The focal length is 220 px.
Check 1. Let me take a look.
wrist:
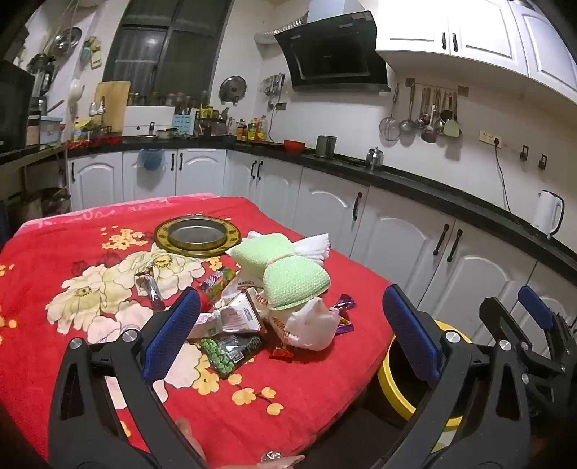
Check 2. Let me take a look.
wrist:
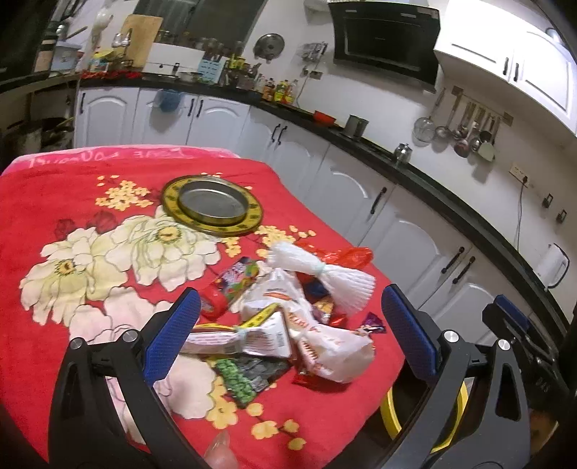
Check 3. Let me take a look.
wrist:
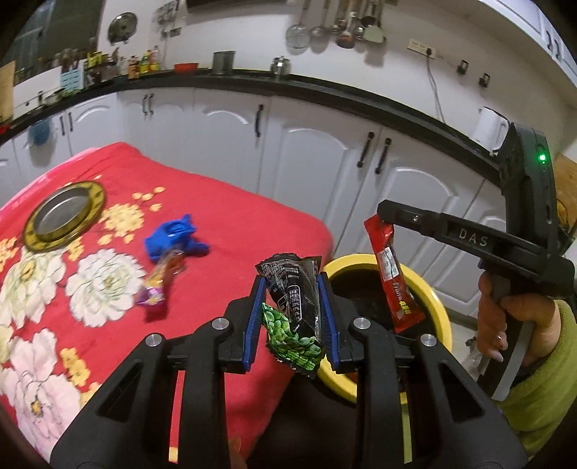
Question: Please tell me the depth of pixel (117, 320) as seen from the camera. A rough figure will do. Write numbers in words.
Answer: Sixteen centimetres

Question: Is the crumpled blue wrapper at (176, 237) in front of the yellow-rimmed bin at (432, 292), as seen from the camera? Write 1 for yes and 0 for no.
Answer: 1

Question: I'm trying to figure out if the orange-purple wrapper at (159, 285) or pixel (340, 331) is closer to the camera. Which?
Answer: Pixel (340, 331)

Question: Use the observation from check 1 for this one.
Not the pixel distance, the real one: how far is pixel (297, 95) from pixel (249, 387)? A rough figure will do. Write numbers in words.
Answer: Two hundred twelve centimetres

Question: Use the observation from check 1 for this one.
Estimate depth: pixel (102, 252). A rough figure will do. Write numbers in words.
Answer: Thirty-two centimetres

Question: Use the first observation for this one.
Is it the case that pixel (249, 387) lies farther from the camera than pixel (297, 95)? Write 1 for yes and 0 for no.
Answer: 0

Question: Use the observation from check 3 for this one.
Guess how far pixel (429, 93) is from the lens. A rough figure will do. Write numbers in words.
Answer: Eighty-two centimetres

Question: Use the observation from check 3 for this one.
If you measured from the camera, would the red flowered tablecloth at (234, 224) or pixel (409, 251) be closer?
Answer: The red flowered tablecloth at (234, 224)

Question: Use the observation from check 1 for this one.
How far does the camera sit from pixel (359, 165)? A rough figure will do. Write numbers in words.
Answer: One hundred twenty-eight centimetres

